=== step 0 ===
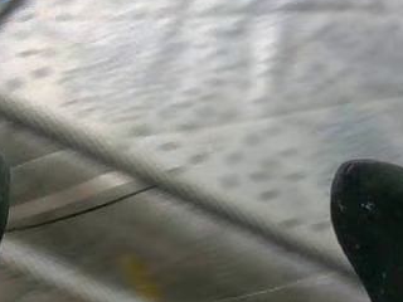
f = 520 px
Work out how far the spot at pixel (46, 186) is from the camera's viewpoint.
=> 23.7 centimetres.
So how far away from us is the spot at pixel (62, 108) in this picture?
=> 24.6 centimetres.
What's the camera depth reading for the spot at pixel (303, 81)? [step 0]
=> 34.5 centimetres.
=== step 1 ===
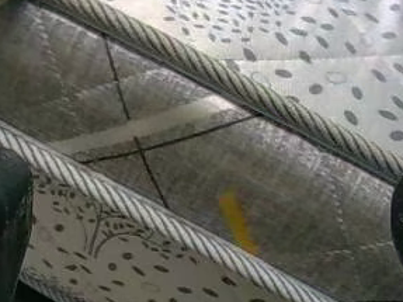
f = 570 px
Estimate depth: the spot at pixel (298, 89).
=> 24.5 centimetres.
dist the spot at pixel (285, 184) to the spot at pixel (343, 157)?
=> 2.6 centimetres.
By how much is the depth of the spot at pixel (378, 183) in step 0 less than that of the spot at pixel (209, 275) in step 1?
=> 17.7 centimetres.
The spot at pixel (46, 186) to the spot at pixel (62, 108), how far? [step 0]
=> 3.9 centimetres.
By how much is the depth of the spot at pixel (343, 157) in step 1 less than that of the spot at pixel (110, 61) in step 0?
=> 4.5 centimetres.
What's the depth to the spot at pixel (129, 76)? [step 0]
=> 28.0 centimetres.
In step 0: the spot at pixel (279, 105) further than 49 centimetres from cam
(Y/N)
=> N.
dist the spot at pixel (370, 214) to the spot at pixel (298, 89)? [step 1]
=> 6.0 centimetres.
